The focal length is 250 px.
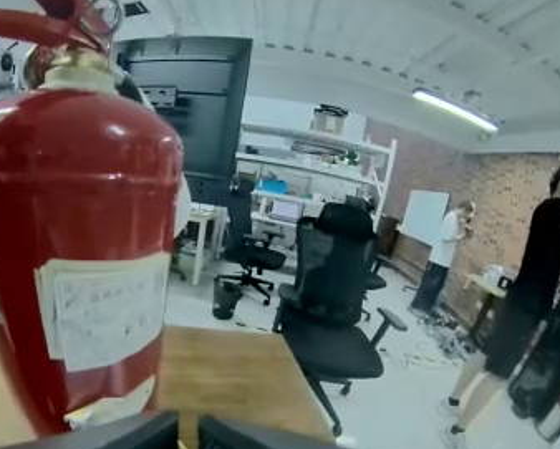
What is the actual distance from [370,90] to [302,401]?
12.604ft

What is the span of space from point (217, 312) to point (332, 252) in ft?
3.354

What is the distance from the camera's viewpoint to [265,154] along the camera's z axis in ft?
11.749

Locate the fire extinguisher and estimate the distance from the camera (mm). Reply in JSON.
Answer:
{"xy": [72, 227], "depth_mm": 73}

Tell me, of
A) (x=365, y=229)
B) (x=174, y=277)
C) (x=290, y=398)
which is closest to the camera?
(x=290, y=398)

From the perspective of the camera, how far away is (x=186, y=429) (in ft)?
0.910

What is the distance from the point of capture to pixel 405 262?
455.4 centimetres

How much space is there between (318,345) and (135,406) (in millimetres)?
1173

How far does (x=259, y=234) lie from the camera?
8.797ft

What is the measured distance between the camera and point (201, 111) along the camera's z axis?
0.940 metres

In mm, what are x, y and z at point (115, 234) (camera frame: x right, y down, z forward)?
(-66, 2, 88)

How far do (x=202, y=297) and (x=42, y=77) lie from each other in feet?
7.427

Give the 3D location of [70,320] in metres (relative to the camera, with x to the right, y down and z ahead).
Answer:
(-0.086, 0.038, 0.074)

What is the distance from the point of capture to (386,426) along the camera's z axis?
4.113 feet

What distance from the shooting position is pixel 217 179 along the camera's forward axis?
97.5 cm

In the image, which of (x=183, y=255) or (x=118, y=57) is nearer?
(x=118, y=57)

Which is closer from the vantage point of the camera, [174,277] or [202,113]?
[202,113]

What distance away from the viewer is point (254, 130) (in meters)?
3.401
